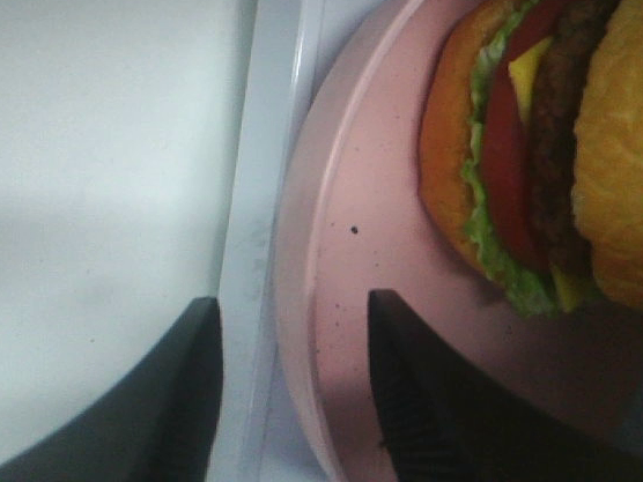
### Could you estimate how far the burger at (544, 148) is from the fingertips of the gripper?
3.7 inches

